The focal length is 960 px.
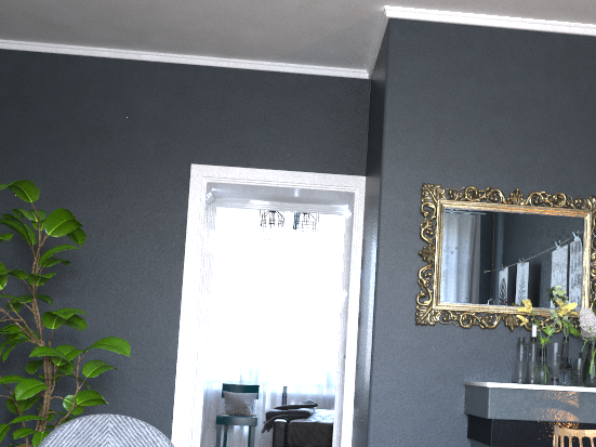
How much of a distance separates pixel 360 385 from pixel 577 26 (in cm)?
241

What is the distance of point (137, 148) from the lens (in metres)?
6.39

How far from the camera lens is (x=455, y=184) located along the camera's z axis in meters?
5.23

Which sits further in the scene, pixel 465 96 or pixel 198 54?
pixel 198 54

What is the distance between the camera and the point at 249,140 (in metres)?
6.41

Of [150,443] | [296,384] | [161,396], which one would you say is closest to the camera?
[150,443]

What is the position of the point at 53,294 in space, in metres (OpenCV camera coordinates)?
(-1.54, 0.46, 6.24)

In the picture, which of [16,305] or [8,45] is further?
[8,45]

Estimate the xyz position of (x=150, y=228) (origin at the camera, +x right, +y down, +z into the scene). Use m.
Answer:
(-0.94, 0.04, 6.31)

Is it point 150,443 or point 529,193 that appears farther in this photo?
point 529,193

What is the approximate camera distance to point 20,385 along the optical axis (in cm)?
489

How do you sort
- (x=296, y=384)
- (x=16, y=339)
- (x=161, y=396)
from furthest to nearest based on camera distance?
(x=296, y=384) > (x=161, y=396) > (x=16, y=339)

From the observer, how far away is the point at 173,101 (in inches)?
254

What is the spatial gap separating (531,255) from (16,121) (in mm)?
3415

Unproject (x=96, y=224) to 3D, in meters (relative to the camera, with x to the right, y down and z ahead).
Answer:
(-1.28, 0.01, 6.31)

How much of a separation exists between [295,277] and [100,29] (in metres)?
5.20

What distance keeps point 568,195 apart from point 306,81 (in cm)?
206

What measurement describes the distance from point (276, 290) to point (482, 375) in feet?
19.2

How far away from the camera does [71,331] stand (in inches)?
244

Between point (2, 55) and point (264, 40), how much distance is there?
68.5 inches

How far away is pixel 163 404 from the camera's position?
6.15 metres

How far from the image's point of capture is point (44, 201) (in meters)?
6.33

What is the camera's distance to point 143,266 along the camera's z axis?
628 centimetres
